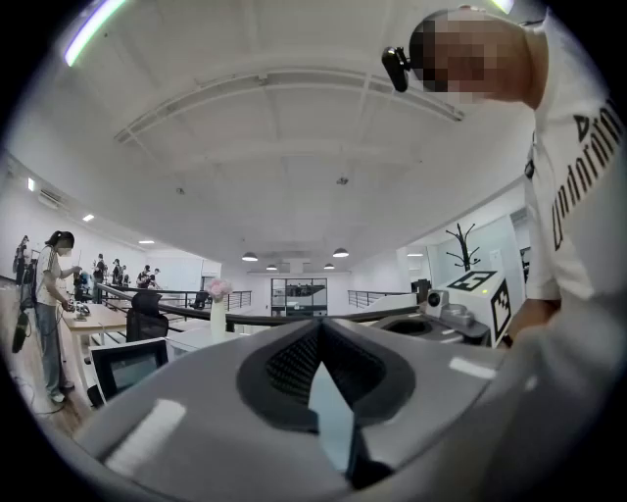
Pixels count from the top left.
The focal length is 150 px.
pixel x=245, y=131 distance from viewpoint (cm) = 195
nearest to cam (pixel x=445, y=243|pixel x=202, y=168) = pixel x=202, y=168
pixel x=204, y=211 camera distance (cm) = 386
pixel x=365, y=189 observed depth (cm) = 347
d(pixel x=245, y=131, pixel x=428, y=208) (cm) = 357
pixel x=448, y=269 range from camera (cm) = 340
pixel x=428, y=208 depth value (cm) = 238
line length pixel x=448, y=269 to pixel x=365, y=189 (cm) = 331
